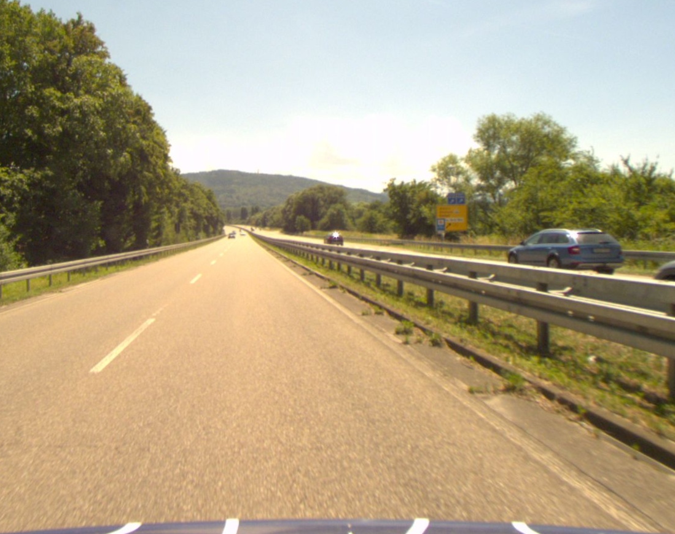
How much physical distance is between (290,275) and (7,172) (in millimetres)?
20974

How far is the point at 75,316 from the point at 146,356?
4.84 meters

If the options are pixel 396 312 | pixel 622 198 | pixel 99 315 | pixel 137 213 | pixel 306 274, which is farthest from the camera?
pixel 137 213

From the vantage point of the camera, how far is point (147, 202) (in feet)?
141

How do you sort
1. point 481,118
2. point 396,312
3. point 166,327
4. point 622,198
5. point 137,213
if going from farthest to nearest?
1. point 481,118
2. point 137,213
3. point 622,198
4. point 396,312
5. point 166,327

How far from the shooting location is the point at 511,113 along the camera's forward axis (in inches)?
2063

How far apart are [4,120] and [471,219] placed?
41546 millimetres

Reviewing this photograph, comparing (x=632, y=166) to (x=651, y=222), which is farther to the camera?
(x=632, y=166)

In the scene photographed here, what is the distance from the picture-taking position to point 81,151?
27.7m

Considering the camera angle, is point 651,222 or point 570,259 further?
point 651,222

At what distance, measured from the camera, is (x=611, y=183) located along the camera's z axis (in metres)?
36.5

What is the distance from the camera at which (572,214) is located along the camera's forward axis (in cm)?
3290

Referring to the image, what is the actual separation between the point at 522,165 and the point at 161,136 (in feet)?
99.7

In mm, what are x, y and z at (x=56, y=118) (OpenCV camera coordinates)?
(-16011, -8405, 28971)

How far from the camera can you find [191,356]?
748 cm

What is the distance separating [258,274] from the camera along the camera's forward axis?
22.1 m

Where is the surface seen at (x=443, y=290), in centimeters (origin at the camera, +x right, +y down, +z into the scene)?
(154, 35, 920)

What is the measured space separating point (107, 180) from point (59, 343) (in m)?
26.4

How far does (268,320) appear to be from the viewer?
418 inches

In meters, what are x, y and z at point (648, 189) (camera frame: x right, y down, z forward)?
(14.09, -3.71, 29.43)

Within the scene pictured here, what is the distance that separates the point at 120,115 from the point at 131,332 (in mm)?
22901

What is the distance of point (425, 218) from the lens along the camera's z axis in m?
66.5

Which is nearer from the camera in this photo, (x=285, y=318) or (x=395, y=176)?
(x=285, y=318)
